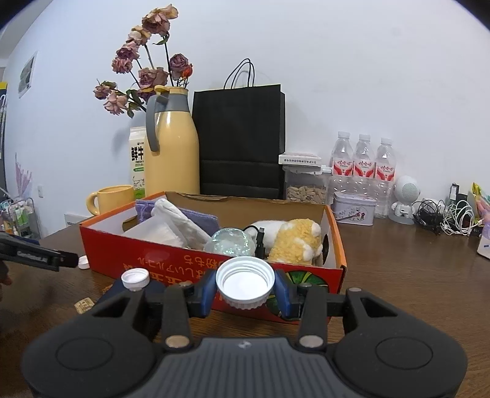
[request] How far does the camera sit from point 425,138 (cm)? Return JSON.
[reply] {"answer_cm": 48.4}
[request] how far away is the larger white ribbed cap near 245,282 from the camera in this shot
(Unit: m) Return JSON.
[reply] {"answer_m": 0.127}
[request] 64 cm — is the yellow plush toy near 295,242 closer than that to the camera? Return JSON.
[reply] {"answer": true}
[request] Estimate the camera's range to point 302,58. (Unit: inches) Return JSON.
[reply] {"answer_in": 20.6}
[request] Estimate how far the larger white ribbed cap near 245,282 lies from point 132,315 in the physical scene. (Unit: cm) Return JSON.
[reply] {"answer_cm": 7.2}
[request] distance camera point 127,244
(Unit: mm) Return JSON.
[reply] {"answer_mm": 226}
